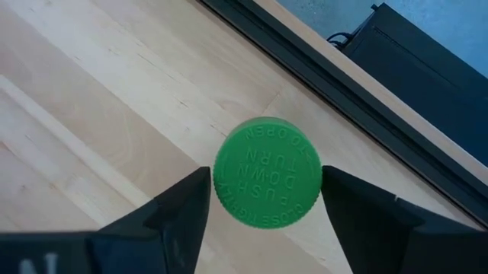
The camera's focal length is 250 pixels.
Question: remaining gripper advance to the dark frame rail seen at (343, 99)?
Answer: 7 centimetres.

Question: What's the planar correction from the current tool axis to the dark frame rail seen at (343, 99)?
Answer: Right by 6 centimetres, up by 2 centimetres.

